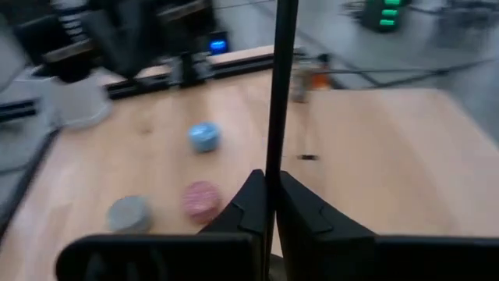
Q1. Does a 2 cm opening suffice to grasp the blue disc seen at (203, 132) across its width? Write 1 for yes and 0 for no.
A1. 0

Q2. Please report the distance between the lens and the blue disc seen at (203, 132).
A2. 519 mm from the camera.

